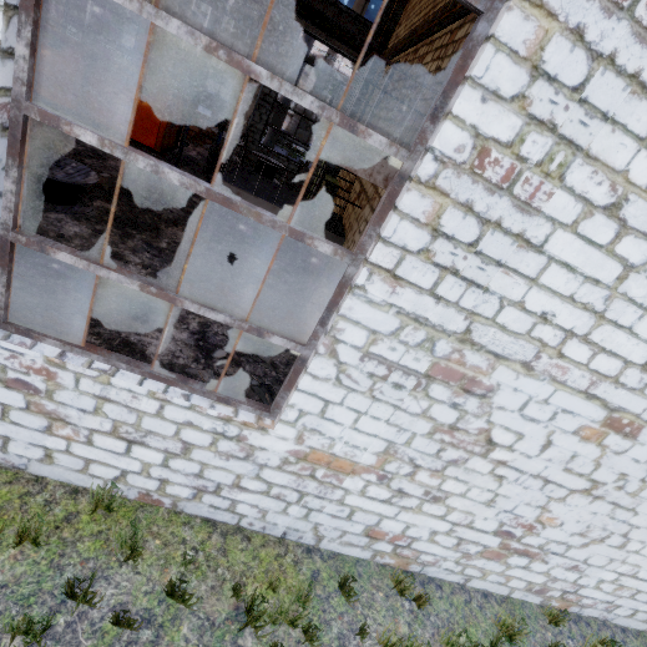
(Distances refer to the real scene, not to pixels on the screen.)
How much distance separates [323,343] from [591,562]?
18.4 feet

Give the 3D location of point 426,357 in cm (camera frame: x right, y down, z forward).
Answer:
(105, 34, 396)

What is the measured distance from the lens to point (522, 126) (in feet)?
9.72

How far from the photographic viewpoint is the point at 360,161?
4259mm

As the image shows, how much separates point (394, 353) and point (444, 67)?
5.69 metres

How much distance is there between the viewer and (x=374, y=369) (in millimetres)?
4035

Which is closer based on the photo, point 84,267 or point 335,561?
point 84,267

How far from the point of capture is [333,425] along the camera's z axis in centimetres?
440

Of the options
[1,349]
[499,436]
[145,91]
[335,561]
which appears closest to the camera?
[1,349]

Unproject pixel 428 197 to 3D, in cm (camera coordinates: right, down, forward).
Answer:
(85, -102, 321)

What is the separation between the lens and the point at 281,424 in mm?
4387

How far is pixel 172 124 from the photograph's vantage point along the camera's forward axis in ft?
52.9

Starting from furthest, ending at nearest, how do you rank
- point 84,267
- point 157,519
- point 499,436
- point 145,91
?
point 145,91 > point 157,519 > point 499,436 > point 84,267

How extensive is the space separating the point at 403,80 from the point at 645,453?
9.79m

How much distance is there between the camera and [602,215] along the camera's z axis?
3274mm

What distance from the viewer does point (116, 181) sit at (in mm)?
11079

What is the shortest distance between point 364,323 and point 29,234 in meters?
3.05

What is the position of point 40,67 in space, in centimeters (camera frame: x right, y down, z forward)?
(-986, -892, 1456)

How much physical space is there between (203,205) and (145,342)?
8.02m

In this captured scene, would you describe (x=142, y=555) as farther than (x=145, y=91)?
No

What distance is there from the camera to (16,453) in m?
4.57

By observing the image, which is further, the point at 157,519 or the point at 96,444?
the point at 157,519

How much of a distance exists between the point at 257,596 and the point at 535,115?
5209 millimetres
